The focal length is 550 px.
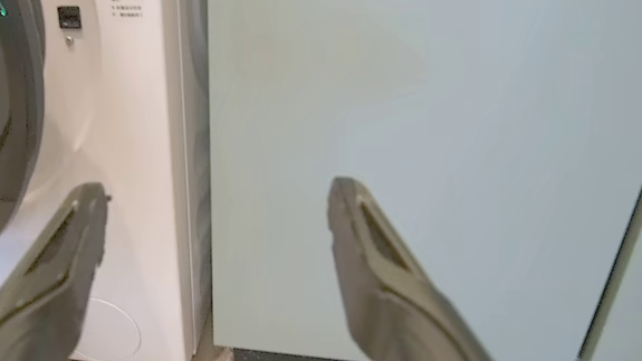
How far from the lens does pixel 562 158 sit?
560 millimetres

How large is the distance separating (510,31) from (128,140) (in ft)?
1.208

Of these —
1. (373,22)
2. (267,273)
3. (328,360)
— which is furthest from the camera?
(328,360)

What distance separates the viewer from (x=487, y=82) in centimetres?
51.7

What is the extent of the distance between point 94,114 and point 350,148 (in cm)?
25.7

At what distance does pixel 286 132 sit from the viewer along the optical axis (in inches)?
21.04

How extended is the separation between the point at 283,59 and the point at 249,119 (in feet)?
0.227

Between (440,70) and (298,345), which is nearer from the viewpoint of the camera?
(440,70)

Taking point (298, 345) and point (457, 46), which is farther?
point (298, 345)

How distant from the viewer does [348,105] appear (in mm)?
522

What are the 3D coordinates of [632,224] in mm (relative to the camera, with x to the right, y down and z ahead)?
(303, 40, 607)

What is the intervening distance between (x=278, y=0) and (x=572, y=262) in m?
0.404

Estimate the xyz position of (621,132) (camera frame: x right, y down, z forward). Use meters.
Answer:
(0.270, -0.046, 0.548)

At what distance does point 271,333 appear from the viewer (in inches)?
26.56

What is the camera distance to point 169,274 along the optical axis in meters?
0.622

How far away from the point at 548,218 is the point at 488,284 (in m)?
0.097

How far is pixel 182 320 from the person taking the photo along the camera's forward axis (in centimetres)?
66.3

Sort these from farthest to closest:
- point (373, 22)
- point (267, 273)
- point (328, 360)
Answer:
point (328, 360) → point (267, 273) → point (373, 22)

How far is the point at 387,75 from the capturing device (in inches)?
20.00

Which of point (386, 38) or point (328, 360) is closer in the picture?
point (386, 38)

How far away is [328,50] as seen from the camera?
49.2 centimetres

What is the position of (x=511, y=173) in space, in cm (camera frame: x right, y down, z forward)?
(17.9, -0.8, 56.6)

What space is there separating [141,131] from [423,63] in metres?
0.277
